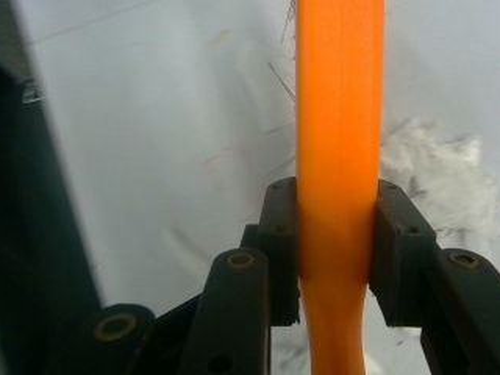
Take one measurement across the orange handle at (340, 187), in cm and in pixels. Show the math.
Real size ≈ 2.1 cm
Opposite edges: (297, 187), (377, 187)
Apparent size = 377 - 297 = 80 px
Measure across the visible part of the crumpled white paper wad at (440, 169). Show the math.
Real size ≈ 8.6 cm
Opposite edges: (402, 125), (499, 235)
Apparent size = sqrt((499 - 402)^2 + (235 - 125)^2) = 147 px
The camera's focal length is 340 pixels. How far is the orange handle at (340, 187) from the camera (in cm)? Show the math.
Depth = focal length * real size / apparent size = 340 * 2.1 / 80 = 8.9 cm
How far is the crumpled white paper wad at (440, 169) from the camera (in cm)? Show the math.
Depth = focal length * real size / apparent size = 340 * 8.6 / 147 = 19.9 cm
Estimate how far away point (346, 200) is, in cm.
8.8
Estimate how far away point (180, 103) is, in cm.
21.0
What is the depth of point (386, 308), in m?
0.08
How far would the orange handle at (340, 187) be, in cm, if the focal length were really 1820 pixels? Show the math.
Depth = focal length * real size / apparent size = 1820 * 2.1 / 80 = 47.8 cm
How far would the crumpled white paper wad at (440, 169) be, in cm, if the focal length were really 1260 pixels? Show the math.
Depth = focal length * real size / apparent size = 1260 * 8.6 / 147 = 73.7 cm
